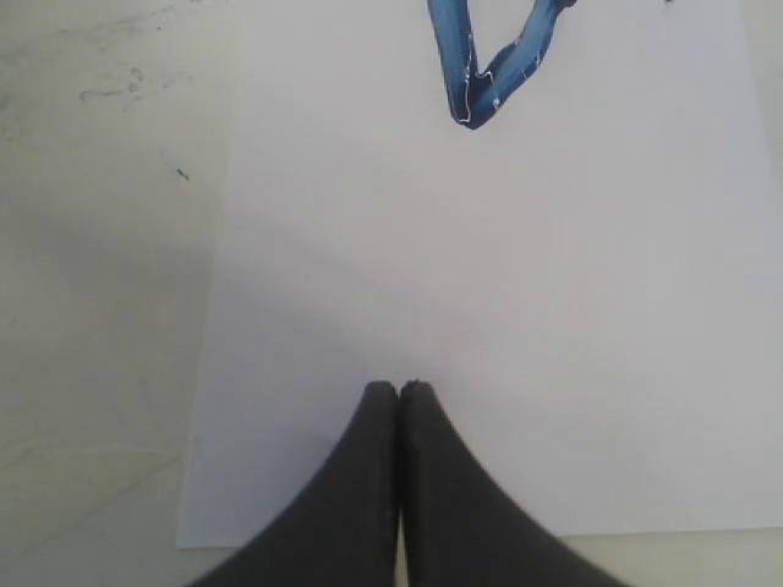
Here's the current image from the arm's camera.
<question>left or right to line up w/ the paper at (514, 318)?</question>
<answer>Right.</answer>
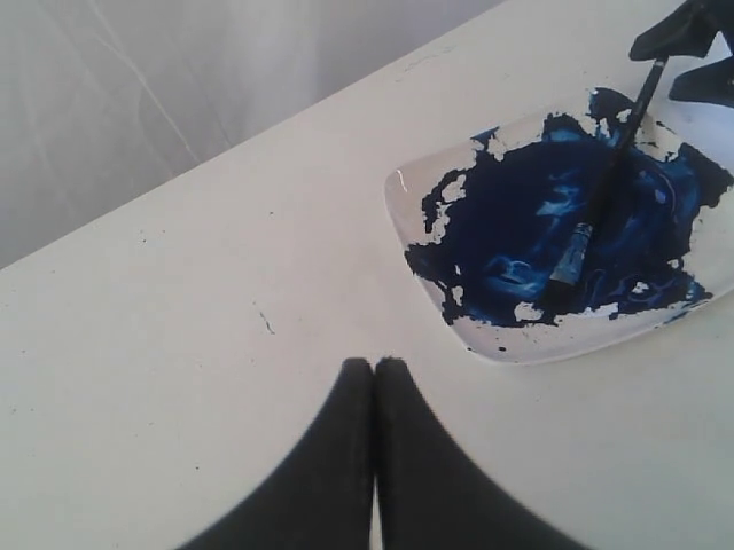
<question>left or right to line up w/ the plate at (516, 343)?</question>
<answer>Right.</answer>
